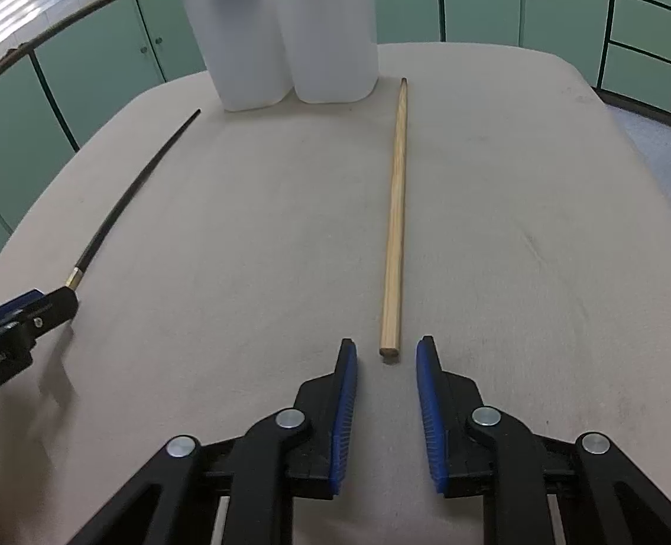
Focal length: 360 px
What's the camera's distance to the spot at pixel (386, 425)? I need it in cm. 10.9
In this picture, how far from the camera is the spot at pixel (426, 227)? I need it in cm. 15.8
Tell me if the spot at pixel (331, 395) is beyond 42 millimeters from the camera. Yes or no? yes
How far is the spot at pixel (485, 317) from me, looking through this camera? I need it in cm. 12.5
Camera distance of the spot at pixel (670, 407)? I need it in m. 0.080
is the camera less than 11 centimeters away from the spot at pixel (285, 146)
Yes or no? no
